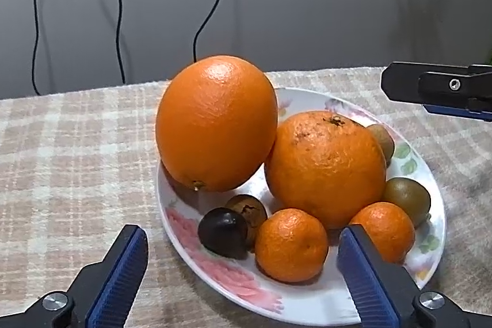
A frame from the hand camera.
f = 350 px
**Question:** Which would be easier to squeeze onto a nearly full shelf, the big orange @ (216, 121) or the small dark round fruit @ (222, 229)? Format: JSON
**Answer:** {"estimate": "the small dark round fruit"}

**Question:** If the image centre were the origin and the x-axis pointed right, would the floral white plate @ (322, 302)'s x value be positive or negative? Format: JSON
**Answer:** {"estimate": "positive"}

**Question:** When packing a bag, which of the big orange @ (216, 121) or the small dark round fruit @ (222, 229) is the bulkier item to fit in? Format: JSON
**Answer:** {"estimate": "the big orange"}

